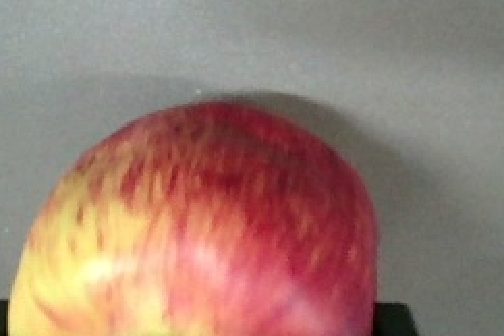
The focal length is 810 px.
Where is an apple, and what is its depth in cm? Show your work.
Pixel: (191, 299)
Opposite edges: (11, 300), (369, 325)
Size in the image = √((369 − 11)² + (325 − 300)²) = 359 px
Actual size ≈ 5.9 cm
Depth = focal length × actual size ÷ size in the image = 810 × 5.9 ÷ 359 = 13.3 cm
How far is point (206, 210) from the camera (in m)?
0.13
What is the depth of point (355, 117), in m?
0.18
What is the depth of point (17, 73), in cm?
19.5
